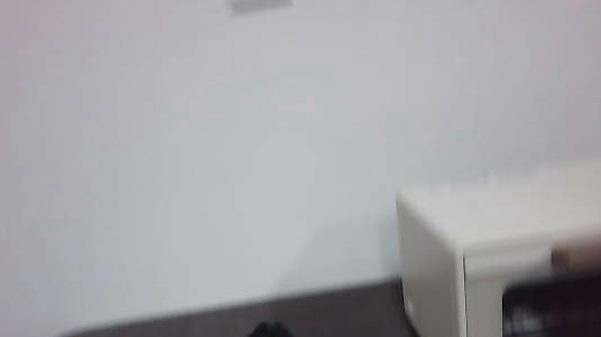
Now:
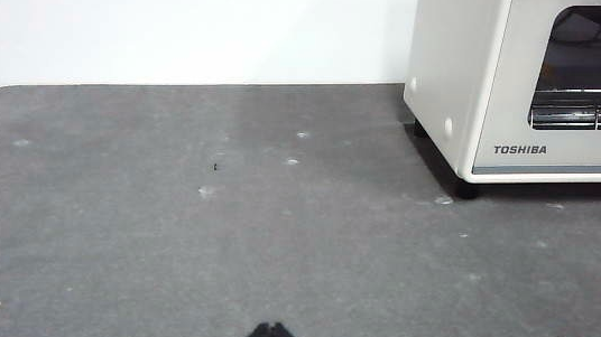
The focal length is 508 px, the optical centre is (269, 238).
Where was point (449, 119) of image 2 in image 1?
out of view
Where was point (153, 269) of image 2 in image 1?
out of view
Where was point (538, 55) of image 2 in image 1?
[496, 318]
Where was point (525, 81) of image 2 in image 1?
[491, 335]
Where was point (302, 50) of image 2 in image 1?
[313, 263]
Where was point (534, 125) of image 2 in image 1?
out of view
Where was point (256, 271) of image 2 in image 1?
out of view
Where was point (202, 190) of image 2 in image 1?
out of view
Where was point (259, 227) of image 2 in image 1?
out of view
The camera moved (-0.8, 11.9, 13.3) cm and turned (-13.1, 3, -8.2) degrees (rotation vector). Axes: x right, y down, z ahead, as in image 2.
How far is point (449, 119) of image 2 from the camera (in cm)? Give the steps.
In image 1: out of view, so can't triangulate
Estimated depth ≈ 43.4 cm
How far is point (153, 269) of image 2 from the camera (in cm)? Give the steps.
In image 1: out of view, so can't triangulate
Estimated depth ≈ 35.3 cm
